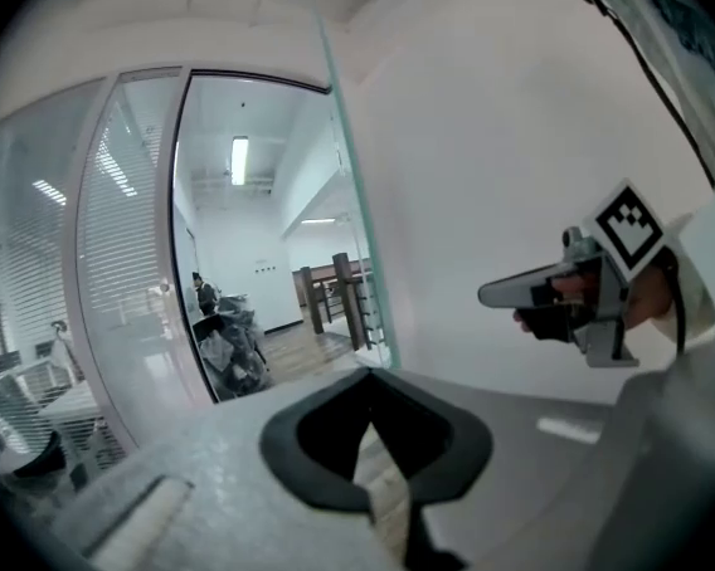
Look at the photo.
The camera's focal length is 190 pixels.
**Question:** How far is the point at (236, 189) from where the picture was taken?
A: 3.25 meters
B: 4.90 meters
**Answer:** A

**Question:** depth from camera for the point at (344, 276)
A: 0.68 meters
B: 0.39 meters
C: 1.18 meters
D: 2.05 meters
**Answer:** D

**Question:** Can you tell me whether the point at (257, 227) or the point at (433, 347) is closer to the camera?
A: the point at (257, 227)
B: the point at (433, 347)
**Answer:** B

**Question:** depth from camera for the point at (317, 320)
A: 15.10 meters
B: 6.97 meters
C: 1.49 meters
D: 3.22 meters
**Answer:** D

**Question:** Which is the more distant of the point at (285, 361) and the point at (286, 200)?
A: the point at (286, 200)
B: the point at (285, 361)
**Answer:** A

